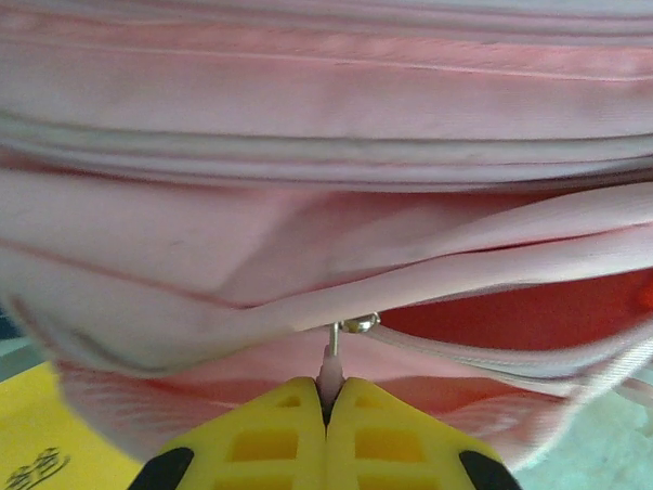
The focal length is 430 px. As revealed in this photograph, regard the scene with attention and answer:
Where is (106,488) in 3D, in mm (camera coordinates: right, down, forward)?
(-95, 105, 180)

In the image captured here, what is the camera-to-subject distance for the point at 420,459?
65mm

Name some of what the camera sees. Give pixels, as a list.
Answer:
- metal slider [361,324]

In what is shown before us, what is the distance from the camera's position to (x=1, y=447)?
17.1cm

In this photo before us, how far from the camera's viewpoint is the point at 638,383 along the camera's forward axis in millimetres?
249

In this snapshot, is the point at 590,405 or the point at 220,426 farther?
the point at 590,405

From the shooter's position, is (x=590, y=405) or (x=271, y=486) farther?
(x=590, y=405)

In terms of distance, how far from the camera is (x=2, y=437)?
0.563 ft

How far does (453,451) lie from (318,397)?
0.028 meters

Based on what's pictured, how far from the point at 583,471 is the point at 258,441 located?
28.6 centimetres

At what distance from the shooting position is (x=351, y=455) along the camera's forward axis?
6.2 cm

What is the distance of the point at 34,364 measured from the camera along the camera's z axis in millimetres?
185

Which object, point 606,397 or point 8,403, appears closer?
point 8,403

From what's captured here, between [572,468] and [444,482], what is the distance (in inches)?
10.81

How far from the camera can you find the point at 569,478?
26.5 cm

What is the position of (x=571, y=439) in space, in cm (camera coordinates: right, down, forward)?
(15.6, 12.4, 26.9)

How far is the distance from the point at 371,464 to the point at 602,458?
295mm

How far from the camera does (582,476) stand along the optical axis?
0.268m
